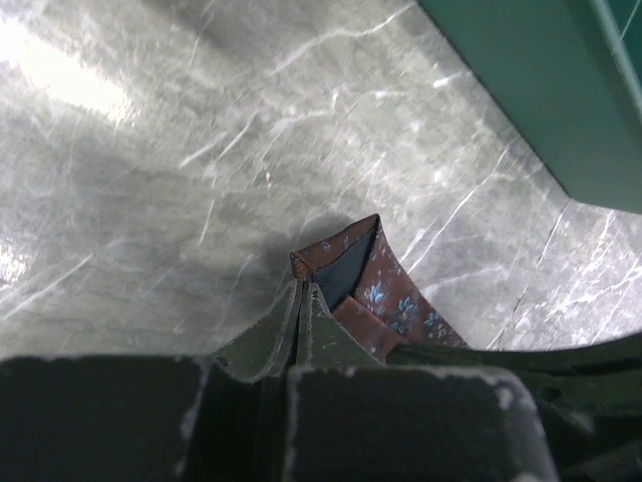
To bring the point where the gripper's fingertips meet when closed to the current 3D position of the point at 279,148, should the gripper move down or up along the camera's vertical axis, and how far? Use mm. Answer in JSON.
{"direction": "up", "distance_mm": 62}

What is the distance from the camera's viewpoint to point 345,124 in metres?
0.198

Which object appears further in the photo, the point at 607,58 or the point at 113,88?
the point at 607,58

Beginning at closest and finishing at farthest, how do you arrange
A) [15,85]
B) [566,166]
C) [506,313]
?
[15,85], [566,166], [506,313]

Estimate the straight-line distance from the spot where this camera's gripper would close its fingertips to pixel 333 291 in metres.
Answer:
0.036

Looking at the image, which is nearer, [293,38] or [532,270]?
[293,38]

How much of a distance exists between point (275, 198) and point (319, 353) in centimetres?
11.7

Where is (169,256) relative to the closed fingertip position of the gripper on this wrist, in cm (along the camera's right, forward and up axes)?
(-5.8, 1.7, 1.2)

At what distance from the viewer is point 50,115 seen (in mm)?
134

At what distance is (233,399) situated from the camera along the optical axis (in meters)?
0.044

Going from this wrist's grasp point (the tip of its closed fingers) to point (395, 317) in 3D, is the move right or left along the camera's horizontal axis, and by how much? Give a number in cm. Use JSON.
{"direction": "right", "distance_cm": 5.2}

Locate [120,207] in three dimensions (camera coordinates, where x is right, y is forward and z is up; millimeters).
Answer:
(-77, 152, 14)

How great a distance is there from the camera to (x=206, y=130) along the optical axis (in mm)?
163

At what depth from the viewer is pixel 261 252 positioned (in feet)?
0.622

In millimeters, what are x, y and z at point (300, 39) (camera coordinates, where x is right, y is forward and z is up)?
(-9, 175, 92)

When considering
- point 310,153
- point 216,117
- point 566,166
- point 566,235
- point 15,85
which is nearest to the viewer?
point 15,85

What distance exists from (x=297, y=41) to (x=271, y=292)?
0.387 feet

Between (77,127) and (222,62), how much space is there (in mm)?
60

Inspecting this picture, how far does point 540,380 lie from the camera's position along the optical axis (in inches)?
6.33

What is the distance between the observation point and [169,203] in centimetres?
16.2

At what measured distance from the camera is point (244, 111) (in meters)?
0.169

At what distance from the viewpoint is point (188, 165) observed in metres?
0.162

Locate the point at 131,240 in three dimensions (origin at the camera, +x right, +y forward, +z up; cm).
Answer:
(-7.5, 15.7, 0.1)

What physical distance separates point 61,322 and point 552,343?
41.0cm

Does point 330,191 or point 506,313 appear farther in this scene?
point 506,313

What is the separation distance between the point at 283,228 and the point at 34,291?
10.4 centimetres

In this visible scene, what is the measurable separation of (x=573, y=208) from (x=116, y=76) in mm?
364
